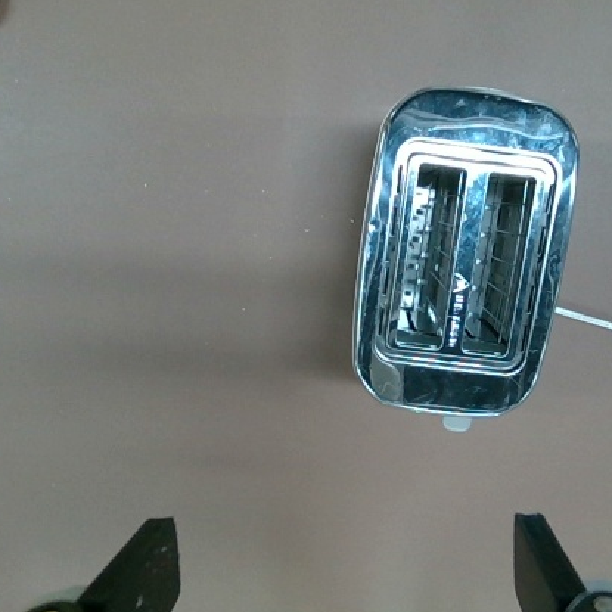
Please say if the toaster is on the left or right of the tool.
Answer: right
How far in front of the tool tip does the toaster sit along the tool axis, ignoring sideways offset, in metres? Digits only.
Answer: 0.280
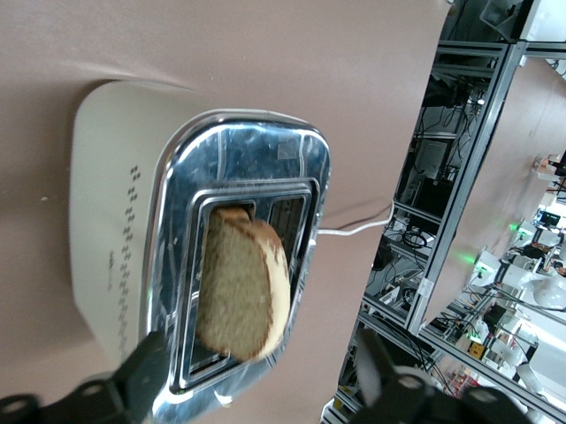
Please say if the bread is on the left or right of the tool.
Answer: left
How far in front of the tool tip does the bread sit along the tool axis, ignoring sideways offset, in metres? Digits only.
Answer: 0.053
